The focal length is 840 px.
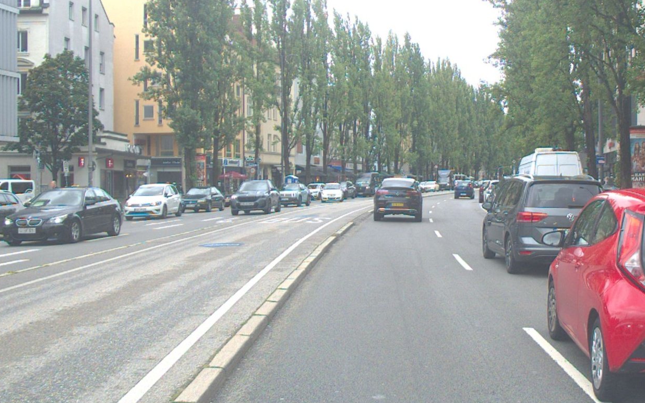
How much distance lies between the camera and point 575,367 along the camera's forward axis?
691cm

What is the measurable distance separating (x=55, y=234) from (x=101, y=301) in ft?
45.4

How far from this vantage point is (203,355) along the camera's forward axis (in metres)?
6.87

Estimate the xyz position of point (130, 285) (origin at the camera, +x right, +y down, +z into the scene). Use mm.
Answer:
(-2539, 1058, 11534)

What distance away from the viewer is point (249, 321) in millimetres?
8568

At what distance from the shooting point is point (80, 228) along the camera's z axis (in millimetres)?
23378

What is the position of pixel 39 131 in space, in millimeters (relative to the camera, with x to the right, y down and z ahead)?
(-20549, -4895, 63241)

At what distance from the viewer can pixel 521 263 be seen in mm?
13722

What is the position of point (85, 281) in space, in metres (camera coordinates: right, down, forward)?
(-3.32, 1.07, 12.26)

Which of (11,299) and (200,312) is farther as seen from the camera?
(11,299)

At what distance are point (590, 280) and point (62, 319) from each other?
17.1 feet

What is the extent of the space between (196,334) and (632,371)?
13.0 feet

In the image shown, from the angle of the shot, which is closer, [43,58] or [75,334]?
[75,334]

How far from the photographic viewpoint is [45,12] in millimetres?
68676

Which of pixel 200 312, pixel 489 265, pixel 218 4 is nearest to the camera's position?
pixel 200 312

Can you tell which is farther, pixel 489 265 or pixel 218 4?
pixel 218 4

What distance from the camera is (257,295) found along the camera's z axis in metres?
10.3

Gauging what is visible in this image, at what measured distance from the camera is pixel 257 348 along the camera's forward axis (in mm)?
7626

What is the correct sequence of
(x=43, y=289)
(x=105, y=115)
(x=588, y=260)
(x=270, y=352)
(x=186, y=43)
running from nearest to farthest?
(x=588, y=260)
(x=270, y=352)
(x=43, y=289)
(x=186, y=43)
(x=105, y=115)

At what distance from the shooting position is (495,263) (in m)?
15.8

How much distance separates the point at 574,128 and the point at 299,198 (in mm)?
18299

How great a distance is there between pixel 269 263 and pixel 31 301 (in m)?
4.92

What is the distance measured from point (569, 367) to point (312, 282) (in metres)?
5.95
